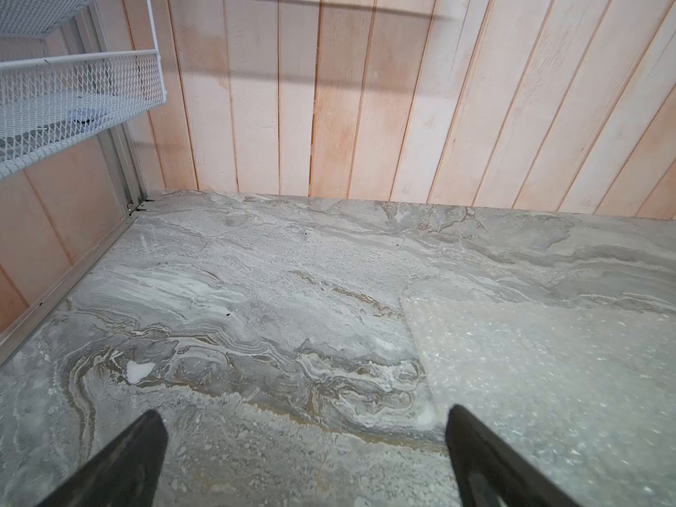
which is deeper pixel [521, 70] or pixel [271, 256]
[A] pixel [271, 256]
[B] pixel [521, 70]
B
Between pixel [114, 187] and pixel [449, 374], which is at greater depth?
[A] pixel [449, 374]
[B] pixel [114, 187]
B
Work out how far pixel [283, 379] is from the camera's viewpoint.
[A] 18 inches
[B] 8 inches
B
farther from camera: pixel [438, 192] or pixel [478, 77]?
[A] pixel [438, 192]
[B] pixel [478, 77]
A
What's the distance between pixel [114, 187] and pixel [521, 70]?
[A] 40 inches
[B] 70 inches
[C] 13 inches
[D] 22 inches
D
